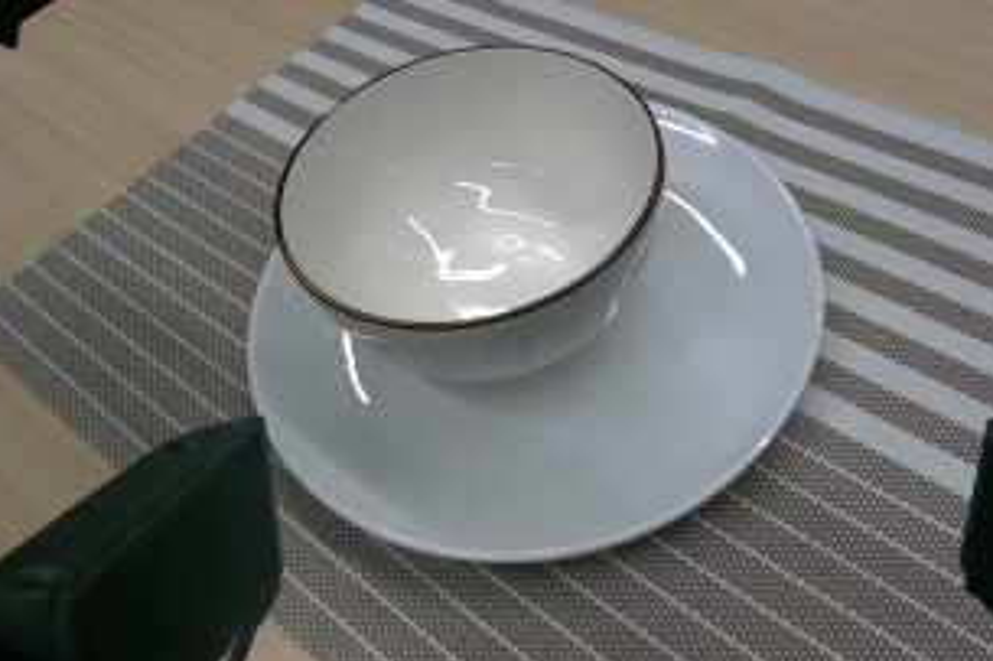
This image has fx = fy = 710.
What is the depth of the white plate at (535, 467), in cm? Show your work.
True size ≈ 18.8 cm
Edges: (286, 461), (814, 258)
Size in pixels = √((814 − 286)² + (461 − 258)²) = 566 px
Depth = focal length × true size / size in pixels = 710 × 18.8 / 566 = 23.6 cm
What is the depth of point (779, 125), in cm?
30.1
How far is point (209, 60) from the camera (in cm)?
37.9
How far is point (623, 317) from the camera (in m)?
0.25
